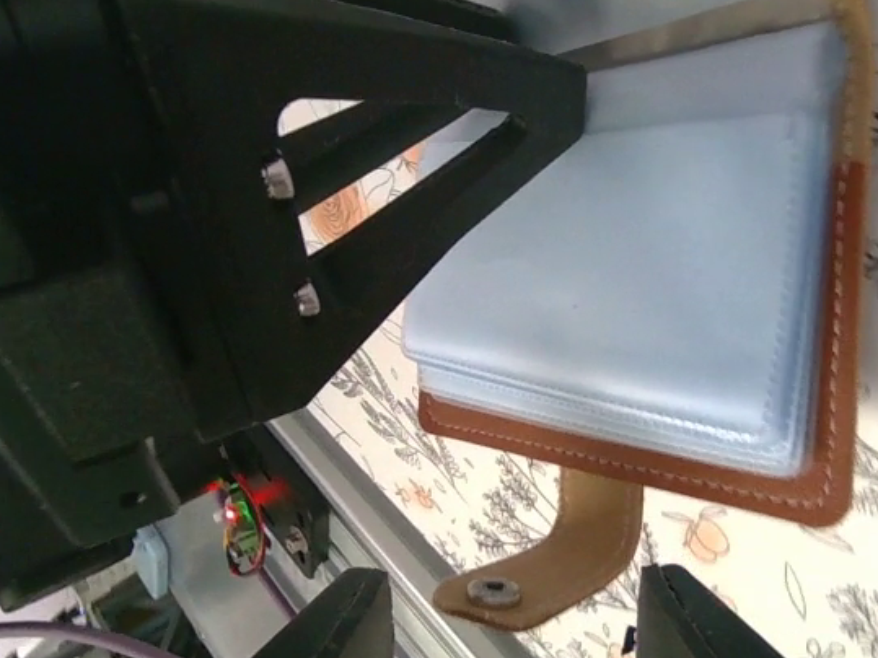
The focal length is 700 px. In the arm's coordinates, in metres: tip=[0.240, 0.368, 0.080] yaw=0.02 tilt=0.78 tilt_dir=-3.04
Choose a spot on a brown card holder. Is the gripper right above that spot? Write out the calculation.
Brown card holder: at (570, 565)
Spot straight below the gripper: (706, 455)
Error right in the picture: about -0.017 m
Error up in the picture: about -0.028 m
Picture right, in the arm's axes = (cos(yaw), sin(yaw)) = (cos(0.02), sin(0.02)) = (1.000, 0.020)
Picture up, in the arm's axes = (-sin(yaw), cos(yaw)) = (-0.020, 1.000)
Move = error right * picture right + error up * picture up = -0.017 * (1.000, 0.020) + (-0.028) * (-0.020, 1.000) = (-0.016, -0.028) m
Goal = tip + move = (0.240, 0.368) + (-0.016, -0.028) = (0.224, 0.340) m
Distance to move = sqrt((-0.016)^2 + (-0.028)^2) = 0.032 m
Lined up (within 0.02 m)? 0.032 >= 0.02, so no
